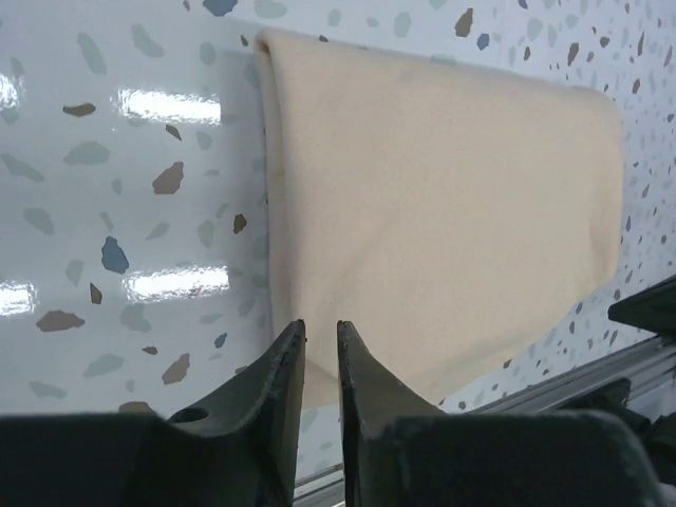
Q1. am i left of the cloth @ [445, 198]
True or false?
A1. true

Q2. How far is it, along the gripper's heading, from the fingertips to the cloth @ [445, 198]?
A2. 12.0 cm

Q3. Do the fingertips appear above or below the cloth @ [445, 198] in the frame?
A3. below

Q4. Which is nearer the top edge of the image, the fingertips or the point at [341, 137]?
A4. the point at [341, 137]

